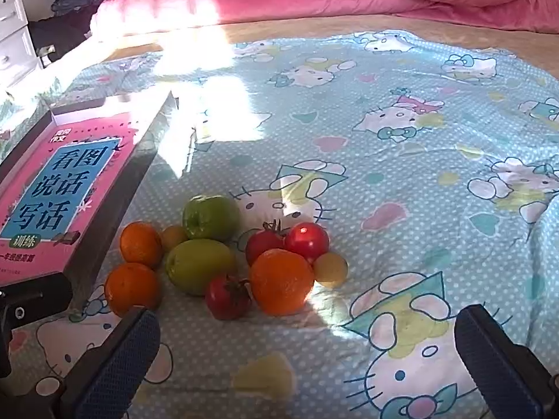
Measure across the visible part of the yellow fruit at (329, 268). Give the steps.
Actual size ≈ 2.3 cm
Endpoints: (318, 257), (342, 282)
Size in pixels = √((342 - 318)² + (282 - 257)²) = 35 px
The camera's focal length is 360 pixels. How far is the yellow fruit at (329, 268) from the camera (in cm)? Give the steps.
Distance = focal length × actual size / size in pixels = 360 × 2.3 / 35 = 23.7 cm
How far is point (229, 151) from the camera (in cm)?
36.3
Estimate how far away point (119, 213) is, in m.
0.294
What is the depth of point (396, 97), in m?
0.424
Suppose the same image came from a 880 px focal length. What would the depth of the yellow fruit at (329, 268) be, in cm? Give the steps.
Distance = focal length × actual size / size in pixels = 880 × 2.3 / 35 = 57.8 cm
